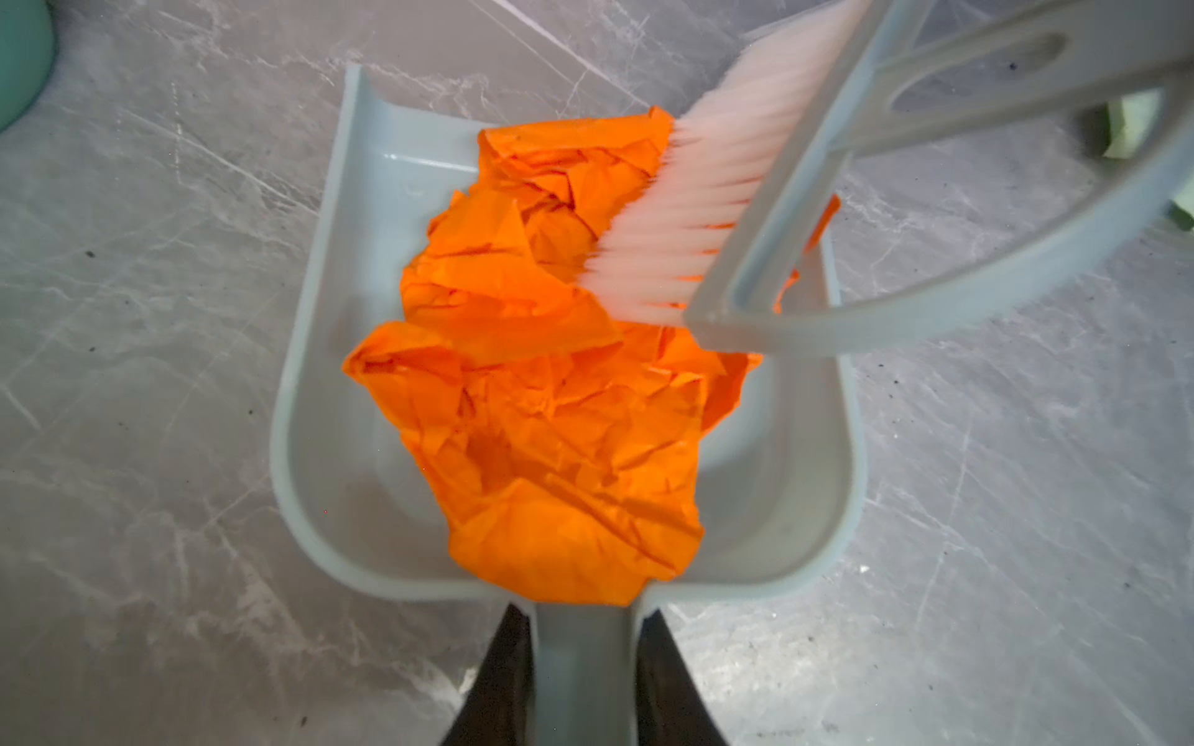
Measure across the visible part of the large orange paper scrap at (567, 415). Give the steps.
Actual span ≈ 10.2 cm
Edge pixels: (479, 163), (633, 600)
Span in pixels = √((633 - 479)² + (600 - 163)²) = 463 px
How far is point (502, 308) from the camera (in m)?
0.090
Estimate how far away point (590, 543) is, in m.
0.073
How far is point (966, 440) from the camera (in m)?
0.158
